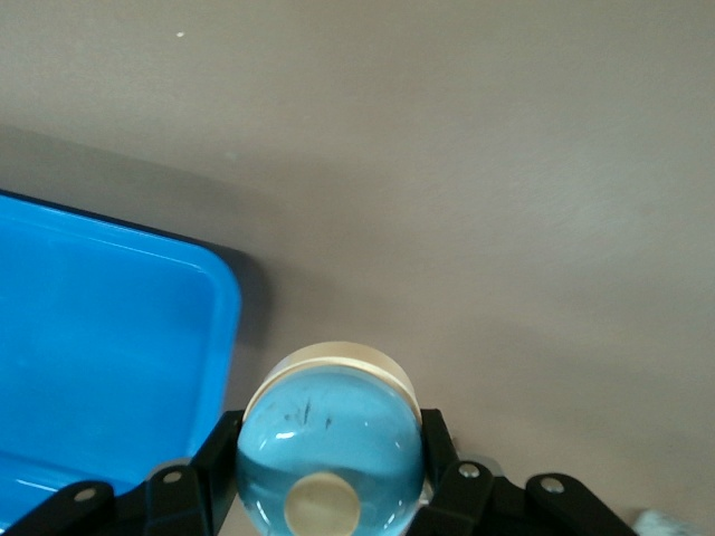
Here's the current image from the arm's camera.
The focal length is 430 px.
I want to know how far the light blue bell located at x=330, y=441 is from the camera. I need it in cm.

Looks like 11.9 centimetres.

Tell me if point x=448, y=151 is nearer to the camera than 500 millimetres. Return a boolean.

true

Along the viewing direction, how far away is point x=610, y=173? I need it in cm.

Its depth is about 28.2 centimetres.

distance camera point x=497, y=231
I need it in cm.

That's 29.3 centimetres.

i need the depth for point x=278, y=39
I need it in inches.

Approximately 10.9 inches.

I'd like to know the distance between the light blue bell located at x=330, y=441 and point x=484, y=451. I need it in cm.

Close to 25.0 centimetres.

